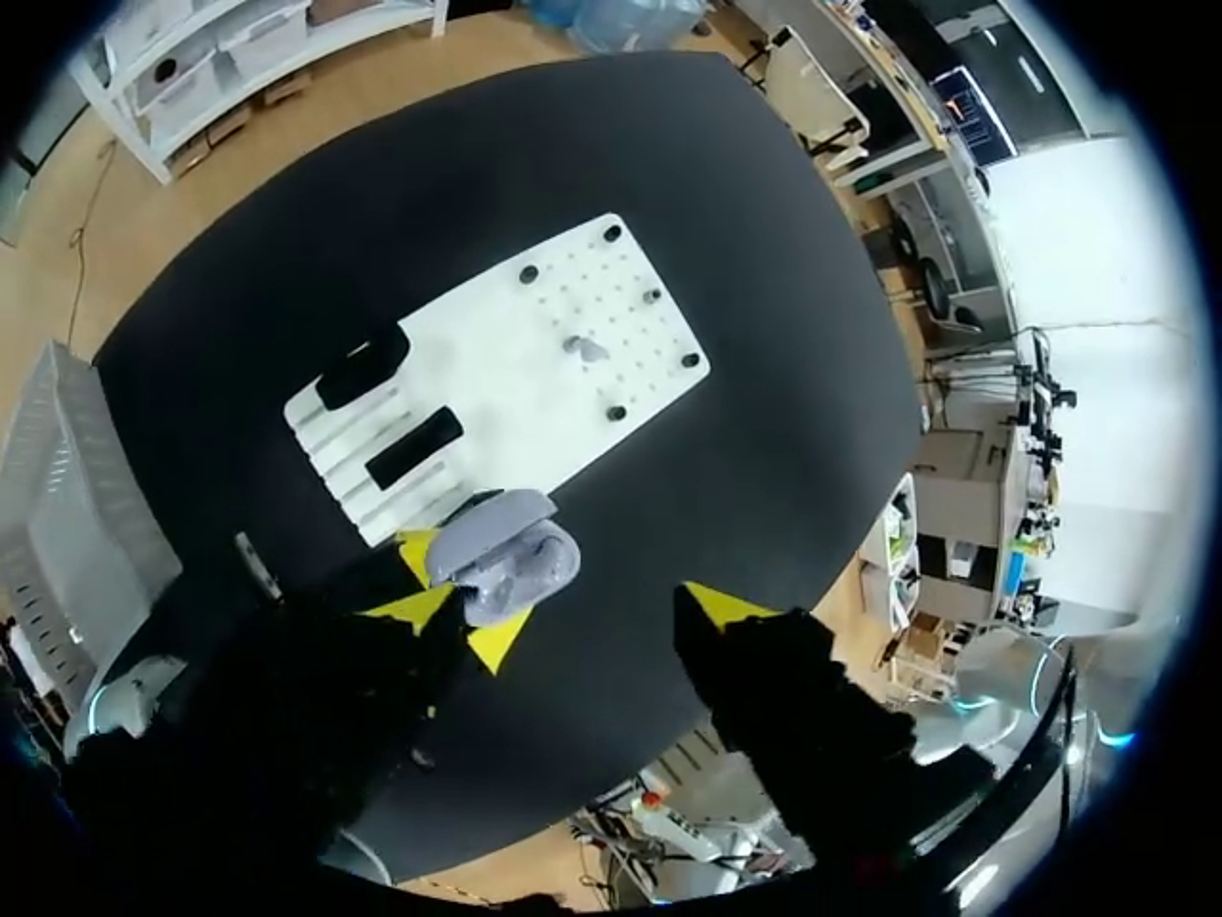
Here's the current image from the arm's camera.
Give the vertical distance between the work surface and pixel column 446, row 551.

157 mm.

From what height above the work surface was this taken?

281 mm.

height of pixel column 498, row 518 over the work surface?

158 mm.

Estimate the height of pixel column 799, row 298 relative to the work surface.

0 mm.

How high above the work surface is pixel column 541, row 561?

148 mm.

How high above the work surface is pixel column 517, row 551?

148 mm.

